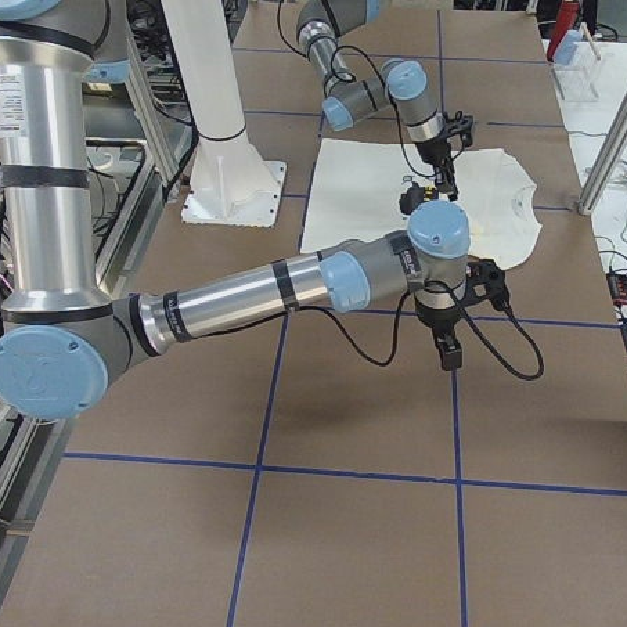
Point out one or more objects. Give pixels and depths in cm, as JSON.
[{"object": "small black electronics board", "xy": [620, 284], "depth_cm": 137.5}, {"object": "white reacher grabber stick", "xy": [624, 172], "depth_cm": 170.8}, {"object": "red cylinder bottle", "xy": [565, 22], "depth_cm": 197.8}, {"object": "clear acrylic rack", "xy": [576, 65], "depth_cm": 191.4}, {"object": "wooden stick", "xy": [583, 25], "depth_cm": 192.2}]
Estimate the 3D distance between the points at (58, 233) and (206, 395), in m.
0.604
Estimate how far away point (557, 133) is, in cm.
165.2
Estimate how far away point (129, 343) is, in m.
0.695
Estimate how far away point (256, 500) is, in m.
0.984
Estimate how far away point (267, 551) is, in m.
0.933
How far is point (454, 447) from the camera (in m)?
1.048
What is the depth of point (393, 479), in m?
1.006
